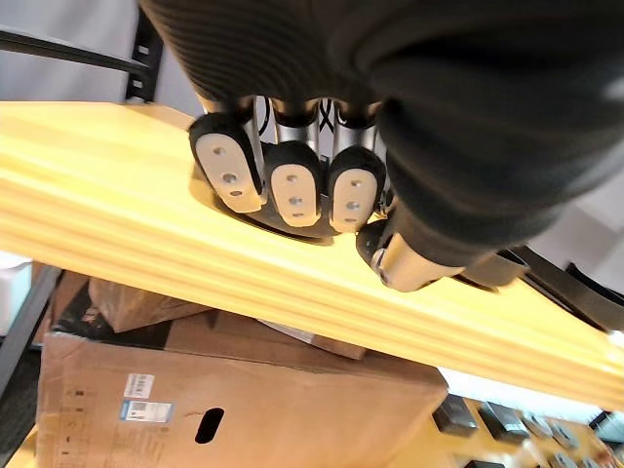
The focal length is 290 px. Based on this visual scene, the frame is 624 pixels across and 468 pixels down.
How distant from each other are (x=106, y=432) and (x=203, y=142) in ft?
1.495

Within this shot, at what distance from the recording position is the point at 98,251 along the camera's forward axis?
167mm

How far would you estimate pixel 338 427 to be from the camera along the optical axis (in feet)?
1.567

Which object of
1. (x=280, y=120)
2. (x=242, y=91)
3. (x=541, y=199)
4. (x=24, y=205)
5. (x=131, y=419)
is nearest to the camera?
(x=541, y=199)

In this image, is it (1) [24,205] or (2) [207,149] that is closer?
(2) [207,149]

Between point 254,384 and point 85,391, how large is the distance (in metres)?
0.195

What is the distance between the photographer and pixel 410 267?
89mm

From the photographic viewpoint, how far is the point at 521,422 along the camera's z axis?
938mm

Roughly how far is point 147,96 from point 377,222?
603 millimetres

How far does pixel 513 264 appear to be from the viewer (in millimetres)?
327

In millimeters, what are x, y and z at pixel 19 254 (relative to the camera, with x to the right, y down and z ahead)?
(-168, 7, 161)

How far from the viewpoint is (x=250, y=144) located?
0.095 metres

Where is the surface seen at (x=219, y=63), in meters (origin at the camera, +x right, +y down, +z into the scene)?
(-0.022, -0.040, 0.064)

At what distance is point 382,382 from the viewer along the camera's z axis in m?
0.461

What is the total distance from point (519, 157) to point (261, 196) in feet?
0.298

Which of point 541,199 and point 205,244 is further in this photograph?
point 205,244

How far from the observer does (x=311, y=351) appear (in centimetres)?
44.8

